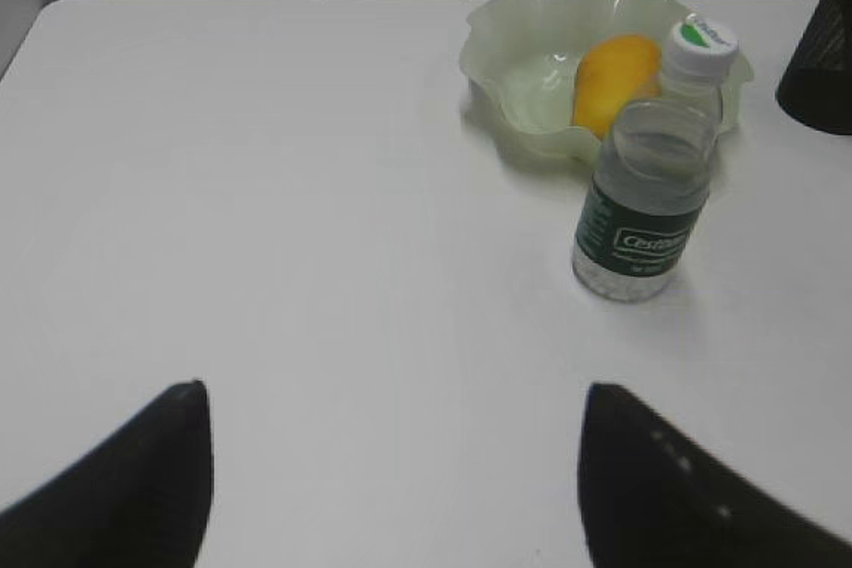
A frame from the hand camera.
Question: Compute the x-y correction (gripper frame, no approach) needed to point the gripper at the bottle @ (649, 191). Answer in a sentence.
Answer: It's 13.8 centimeters to the right and 3.7 centimeters down in the gripper's frame.

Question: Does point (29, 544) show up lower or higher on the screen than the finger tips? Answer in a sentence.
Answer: In the picture, point (29, 544) appears lower than the finger tips.

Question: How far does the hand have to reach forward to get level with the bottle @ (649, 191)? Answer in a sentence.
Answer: Along where the gripper points, the separation between its tips and the bottle @ (649, 191) is 26.8 centimeters.

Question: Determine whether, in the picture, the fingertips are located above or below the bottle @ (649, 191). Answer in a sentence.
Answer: The fingertips appear below the bottle @ (649, 191) in the picture.

